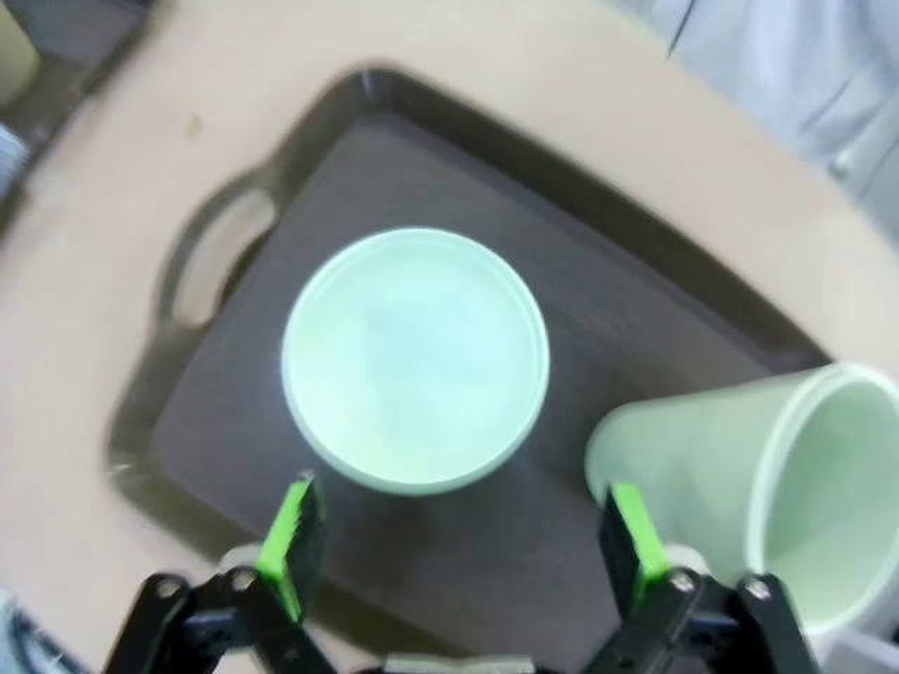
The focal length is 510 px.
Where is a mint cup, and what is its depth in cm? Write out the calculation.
Location: (416, 344)
Edge pixels: (281, 361), (548, 361)
Size in pixels = 548 - 281 = 267 px
Real size ≈ 11.5 cm
Depth = focal length · real size / size in pixels = 510 · 11.5 / 267 = 22.0 cm
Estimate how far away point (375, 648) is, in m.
0.235
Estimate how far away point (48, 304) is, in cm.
25.0
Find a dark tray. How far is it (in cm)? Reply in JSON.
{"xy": [488, 567], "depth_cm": 26.2}
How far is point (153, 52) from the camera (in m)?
0.270
